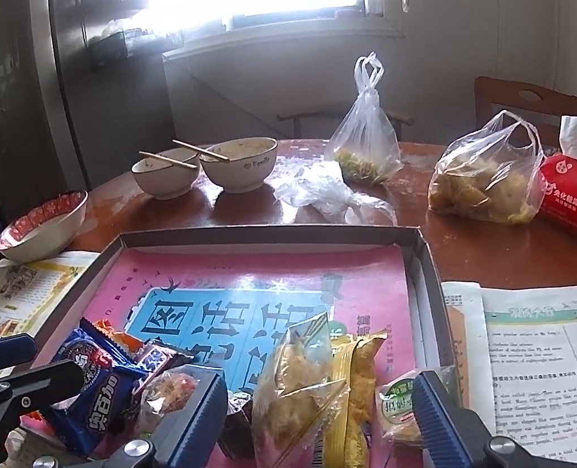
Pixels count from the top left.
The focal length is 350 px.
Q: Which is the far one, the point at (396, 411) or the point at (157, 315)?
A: The point at (157, 315) sits farther back.
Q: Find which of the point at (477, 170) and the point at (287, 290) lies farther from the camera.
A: The point at (477, 170) lies farther out.
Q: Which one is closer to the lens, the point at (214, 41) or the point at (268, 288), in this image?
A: I'd say the point at (268, 288).
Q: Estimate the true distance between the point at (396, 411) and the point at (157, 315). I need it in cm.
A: Just about 20.5cm.
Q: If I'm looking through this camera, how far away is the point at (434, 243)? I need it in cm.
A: 33.1cm or so.
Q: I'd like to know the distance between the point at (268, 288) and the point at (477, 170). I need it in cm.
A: Best guess: 27.3cm.
